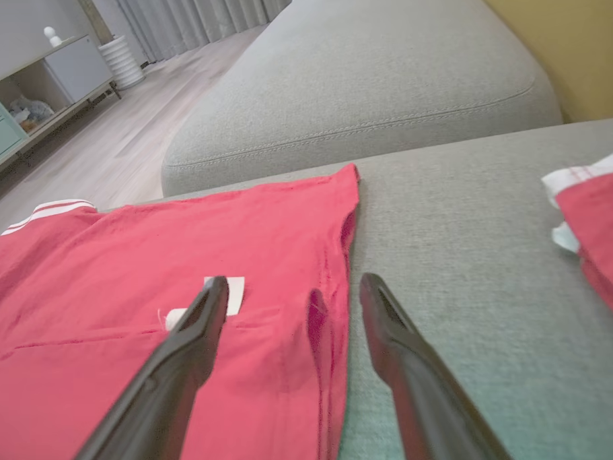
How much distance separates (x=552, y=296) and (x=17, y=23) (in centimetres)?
325.3

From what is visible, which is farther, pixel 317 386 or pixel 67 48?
pixel 67 48

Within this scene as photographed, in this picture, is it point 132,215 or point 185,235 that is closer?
point 185,235

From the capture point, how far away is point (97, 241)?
26.7 centimetres

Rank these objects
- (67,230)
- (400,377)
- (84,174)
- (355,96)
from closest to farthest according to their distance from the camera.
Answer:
(400,377) → (67,230) → (355,96) → (84,174)

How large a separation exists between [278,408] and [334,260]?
80mm

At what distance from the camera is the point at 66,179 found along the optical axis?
163.5 centimetres

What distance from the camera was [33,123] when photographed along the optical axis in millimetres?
2076

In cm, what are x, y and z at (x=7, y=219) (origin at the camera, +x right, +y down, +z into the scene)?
(-142.6, -5.7, 148.9)

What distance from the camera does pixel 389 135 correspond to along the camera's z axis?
393 mm

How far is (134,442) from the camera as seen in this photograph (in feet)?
0.175

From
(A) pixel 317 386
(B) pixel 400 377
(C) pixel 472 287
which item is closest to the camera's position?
(B) pixel 400 377

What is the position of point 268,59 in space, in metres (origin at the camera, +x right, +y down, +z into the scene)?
(-0.070, -0.308, 0.624)

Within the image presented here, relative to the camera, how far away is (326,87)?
45.7 centimetres

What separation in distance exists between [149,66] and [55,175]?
212.0 centimetres

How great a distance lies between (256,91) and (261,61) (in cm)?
15.2

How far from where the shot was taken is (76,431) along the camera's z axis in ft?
0.432

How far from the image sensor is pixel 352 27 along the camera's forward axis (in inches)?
23.86

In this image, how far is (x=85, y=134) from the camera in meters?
2.166

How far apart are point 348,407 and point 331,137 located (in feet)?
1.115

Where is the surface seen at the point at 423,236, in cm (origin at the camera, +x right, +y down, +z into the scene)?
(6.3, 0.4, 18.4)

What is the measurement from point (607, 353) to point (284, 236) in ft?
0.523

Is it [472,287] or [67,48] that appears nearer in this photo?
[472,287]
